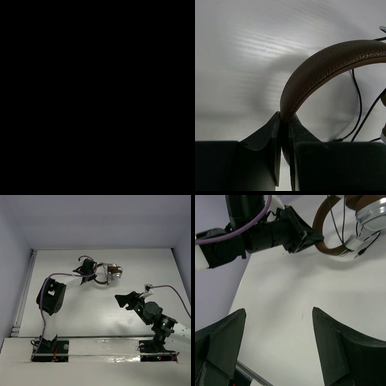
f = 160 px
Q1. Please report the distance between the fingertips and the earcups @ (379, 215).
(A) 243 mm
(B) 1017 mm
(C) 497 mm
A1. (A) 243 mm

